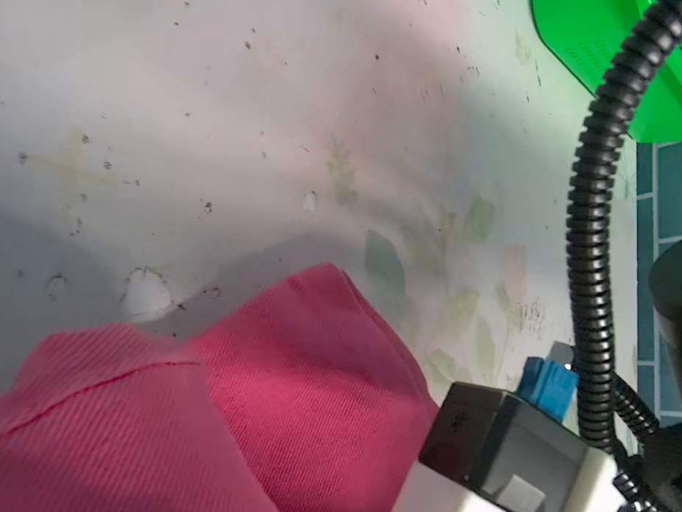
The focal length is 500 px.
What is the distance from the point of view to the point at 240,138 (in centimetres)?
24.0

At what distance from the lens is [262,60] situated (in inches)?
10.00

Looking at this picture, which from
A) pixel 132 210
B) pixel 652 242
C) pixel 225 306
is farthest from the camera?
pixel 652 242

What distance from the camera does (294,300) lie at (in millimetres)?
217

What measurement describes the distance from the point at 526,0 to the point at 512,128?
12.0 centimetres

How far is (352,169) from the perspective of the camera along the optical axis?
289 millimetres

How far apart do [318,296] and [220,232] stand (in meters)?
0.051

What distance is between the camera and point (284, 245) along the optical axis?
24.9 centimetres

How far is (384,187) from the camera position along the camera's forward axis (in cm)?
30.6

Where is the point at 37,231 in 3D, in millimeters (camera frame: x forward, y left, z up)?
(178, 106, 7)

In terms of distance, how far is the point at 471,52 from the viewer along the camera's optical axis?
39.2 cm

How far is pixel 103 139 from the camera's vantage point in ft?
0.648

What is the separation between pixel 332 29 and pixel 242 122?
87 mm

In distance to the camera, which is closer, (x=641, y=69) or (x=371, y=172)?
(x=641, y=69)

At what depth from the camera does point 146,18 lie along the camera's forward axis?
0.708ft

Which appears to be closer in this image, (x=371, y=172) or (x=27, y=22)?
(x=27, y=22)

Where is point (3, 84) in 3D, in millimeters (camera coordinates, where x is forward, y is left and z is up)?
(178, 114, 53)

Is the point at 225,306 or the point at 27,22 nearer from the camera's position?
the point at 27,22

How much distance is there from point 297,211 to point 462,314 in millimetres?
155

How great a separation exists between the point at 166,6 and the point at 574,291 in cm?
19.6

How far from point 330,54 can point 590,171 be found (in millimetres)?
203

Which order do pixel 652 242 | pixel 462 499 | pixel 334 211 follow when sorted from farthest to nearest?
pixel 652 242 → pixel 334 211 → pixel 462 499

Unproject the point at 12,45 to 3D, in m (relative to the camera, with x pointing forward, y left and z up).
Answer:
(0.181, 0.112, 0.066)
